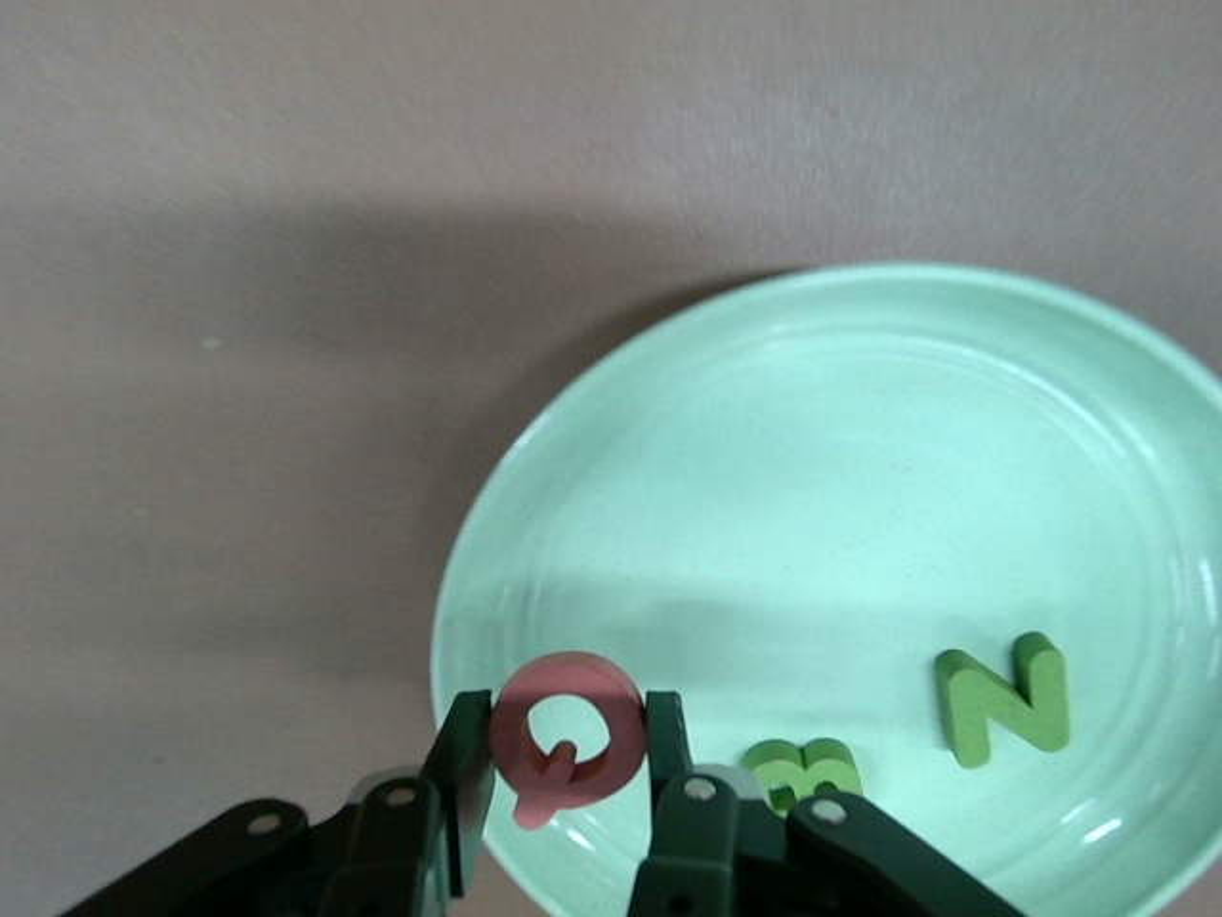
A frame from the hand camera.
Measure how far the mint green plate at (833, 478) and the pink Q-shaped letter at (554, 782) are from each other. I need it in cm. Roughly is fine. Number only.
Answer: 9
open gripper how much for the pink Q-shaped letter? I need it in cm. Roughly is fine. Number only.
Answer: 3
What's the distance to the mint green plate from the camera position? I need it in cm. Roughly is fine. Number only.
Answer: 18
